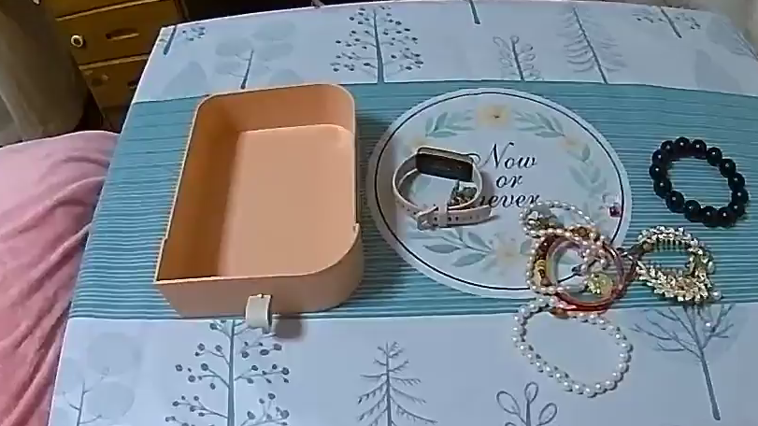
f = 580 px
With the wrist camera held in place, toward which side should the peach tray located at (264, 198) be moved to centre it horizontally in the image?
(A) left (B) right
(B)

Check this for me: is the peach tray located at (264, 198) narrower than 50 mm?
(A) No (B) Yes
(A)

